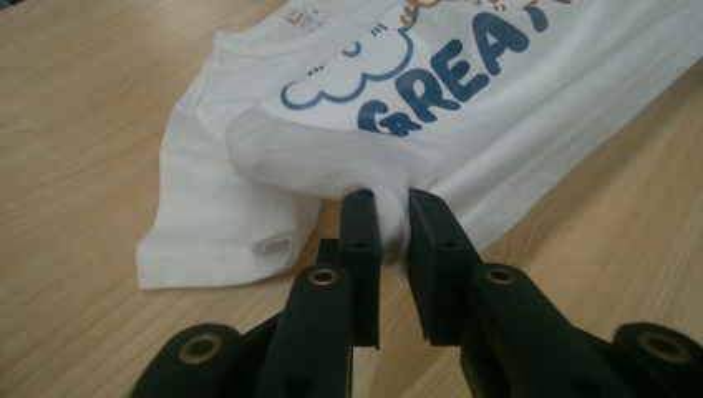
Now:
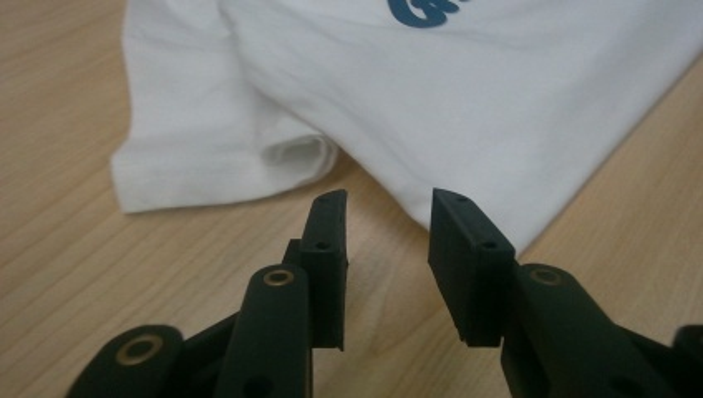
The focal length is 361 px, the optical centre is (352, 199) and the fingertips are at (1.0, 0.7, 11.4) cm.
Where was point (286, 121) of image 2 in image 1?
[269, 222]
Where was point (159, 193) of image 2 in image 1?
[169, 275]
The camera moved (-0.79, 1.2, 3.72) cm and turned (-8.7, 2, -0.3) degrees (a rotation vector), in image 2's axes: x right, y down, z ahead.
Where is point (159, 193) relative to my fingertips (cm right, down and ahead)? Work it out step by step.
Match in image 1: (169, 275)
Lens distortion: small
Without the rotation = (169, 275) rotated by (8.7, -2, 0.3) degrees = (156, 219)
Parallax in y = 219 - 193 = 26 px
Pixels from centre = 219 - 199 = 20 px
Depth = (focal length · move down - pixels from centre · move ahead) / parallax = (361 · 1.2 - 20 · 3.72) / 26 = (433.2 - 74.4) / 26 = 358.8 / 26 = 13.8 cm
Right of the camera = (x - centre x) · depth / focal length = (159 - 352) · 13.8 / 361 = -7.4 cm
Down from the camera = (y - centre y) · depth / focal length = (193 - 199) · 13.8 / 361 = -0.2 cm
From the fingertips = (right, down, depth) - fingertips = (-7.4, -0.2, 13.8) - (1.0, 0.7, 11.4) = (-8.4, -0.9, 2.4) cm
Would closing now pinch that exact spot? no
